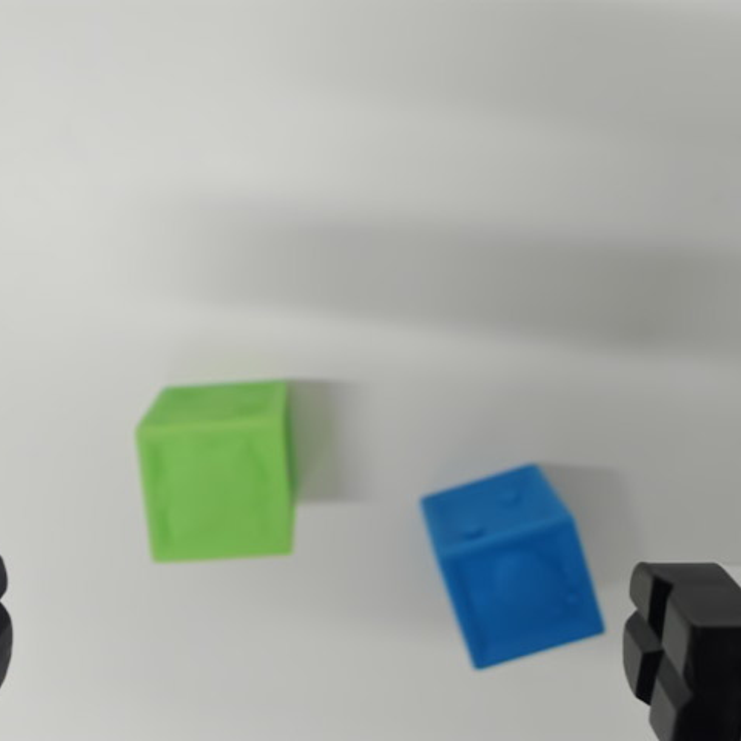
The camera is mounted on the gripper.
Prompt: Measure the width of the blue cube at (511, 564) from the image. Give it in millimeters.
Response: 54 mm

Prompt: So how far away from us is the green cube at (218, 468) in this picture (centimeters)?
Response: 28.6 cm

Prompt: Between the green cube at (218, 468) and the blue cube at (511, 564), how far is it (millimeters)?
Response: 119 mm

